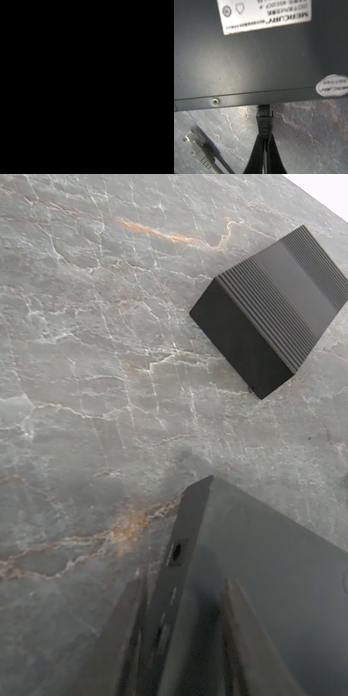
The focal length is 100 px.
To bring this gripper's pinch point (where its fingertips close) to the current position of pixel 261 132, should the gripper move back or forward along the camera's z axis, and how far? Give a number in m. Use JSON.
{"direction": "back", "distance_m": 0.019}

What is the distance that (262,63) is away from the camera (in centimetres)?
5.7

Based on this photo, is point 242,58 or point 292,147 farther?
point 292,147

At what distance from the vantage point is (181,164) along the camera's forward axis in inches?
5.19

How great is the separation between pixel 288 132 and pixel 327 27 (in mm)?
86

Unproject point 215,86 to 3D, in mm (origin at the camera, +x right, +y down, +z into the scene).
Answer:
(-29, -1, 65)

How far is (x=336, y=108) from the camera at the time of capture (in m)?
0.084

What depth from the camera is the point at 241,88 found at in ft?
0.208

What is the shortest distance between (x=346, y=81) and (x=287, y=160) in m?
0.098

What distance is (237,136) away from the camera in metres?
0.107

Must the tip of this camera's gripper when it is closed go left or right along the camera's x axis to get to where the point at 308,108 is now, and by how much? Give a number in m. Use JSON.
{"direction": "right", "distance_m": 0.041}

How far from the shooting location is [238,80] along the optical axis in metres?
0.062

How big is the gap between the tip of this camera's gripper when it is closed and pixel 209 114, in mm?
59

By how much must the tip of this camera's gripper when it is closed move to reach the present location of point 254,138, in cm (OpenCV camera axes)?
(-0.9, 0.3, 0.9)

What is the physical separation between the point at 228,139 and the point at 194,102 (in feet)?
0.199

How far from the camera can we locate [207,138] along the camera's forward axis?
0.369 feet

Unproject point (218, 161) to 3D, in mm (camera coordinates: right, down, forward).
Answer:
(-52, 84, 122)

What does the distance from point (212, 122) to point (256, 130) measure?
0.047m

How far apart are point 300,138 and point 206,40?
0.110 m

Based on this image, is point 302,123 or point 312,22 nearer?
point 312,22

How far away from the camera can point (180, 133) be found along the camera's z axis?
11.5 centimetres

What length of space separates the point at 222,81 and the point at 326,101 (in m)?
0.084

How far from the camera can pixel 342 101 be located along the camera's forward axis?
0.269 ft

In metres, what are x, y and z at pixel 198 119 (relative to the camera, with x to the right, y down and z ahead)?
(-0.066, 0.032, 0.106)

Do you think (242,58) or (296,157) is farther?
(296,157)
